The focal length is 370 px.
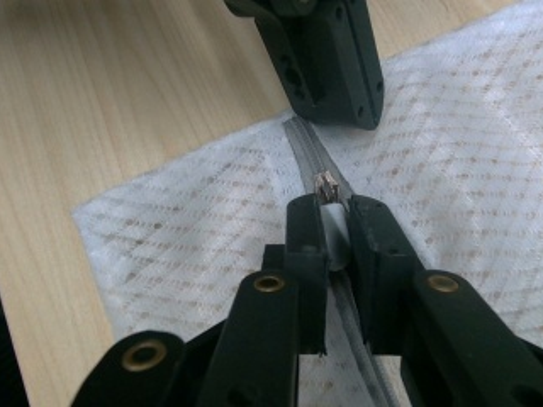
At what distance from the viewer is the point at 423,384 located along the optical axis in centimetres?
5.7

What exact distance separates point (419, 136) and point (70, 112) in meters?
0.12

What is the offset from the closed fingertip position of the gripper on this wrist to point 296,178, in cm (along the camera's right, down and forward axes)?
(-1.0, -1.4, 0.7)

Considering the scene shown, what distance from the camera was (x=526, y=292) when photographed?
0.324 ft

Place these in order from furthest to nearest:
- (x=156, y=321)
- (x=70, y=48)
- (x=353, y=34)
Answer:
(x=70, y=48) → (x=156, y=321) → (x=353, y=34)

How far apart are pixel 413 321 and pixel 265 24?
75 millimetres

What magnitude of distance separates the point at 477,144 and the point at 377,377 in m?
0.08

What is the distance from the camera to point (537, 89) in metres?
0.11

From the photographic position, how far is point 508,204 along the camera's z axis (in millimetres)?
106

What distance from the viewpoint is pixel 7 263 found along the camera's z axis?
0.423 ft

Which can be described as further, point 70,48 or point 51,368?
point 70,48

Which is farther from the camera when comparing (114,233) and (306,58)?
(114,233)

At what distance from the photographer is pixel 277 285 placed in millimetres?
65

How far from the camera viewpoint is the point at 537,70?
11.5 centimetres

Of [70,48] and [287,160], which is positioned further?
[70,48]

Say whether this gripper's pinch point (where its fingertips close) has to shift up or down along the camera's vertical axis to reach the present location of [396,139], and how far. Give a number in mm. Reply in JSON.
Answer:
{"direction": "up", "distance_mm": 27}

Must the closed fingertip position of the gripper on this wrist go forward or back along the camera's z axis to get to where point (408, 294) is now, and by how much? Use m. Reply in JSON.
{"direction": "back", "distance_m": 0.049}

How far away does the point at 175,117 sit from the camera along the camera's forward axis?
132 mm

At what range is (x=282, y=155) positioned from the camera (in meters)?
0.12

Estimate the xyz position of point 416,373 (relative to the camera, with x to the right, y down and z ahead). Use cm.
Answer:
(2.4, 2.8, 5.9)

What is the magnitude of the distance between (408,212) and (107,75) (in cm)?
11.8

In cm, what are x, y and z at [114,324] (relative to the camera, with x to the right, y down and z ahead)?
(-4.8, 3.7, 11.7)

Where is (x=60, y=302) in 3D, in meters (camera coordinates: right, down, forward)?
(-0.067, 0.032, 0.122)

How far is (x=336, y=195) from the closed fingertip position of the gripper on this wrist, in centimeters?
1.0

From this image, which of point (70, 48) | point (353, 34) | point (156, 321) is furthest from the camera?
point (70, 48)

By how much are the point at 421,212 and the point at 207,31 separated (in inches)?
3.99
